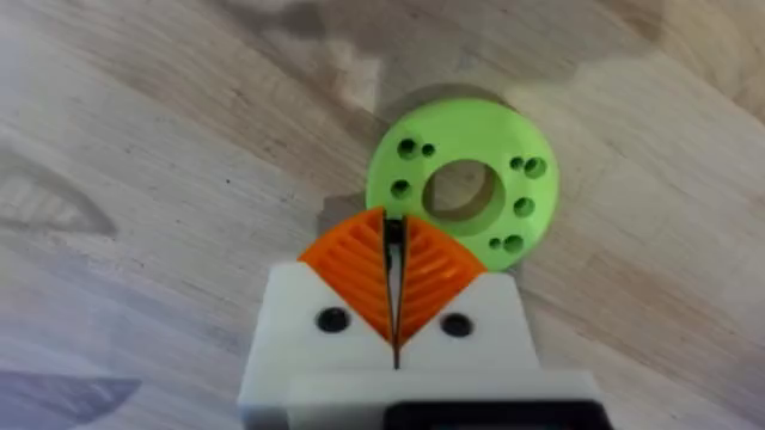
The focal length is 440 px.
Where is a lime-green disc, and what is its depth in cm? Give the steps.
Pixel: (466, 129)
Edges: (387, 131), (552, 215)
Span in the image = √((552 - 387)² + (215 - 131)²) = 185 px
True span ≈ 8.7 cm
Depth = focal length · true span / span in the image = 440 · 8.7 / 185 = 20.7 cm
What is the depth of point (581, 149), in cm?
21.6
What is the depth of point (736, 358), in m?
0.259
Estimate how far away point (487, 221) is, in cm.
21.0
